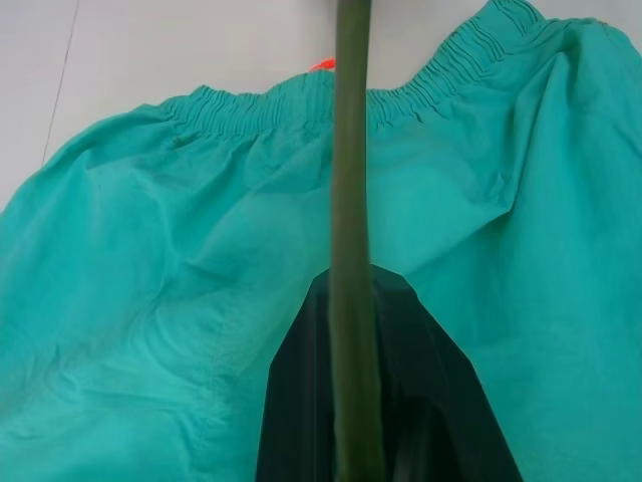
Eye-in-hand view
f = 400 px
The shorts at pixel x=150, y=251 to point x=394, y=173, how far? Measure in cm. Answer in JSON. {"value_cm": 12.0}
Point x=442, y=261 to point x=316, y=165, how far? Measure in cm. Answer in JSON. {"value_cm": 5.8}
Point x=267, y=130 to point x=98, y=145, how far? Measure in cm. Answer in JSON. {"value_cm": 10.7}
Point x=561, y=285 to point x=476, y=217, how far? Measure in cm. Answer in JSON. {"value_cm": 3.6}
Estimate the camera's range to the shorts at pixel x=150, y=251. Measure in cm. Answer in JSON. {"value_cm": 18.8}
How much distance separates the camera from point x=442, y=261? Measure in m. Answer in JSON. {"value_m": 0.140}
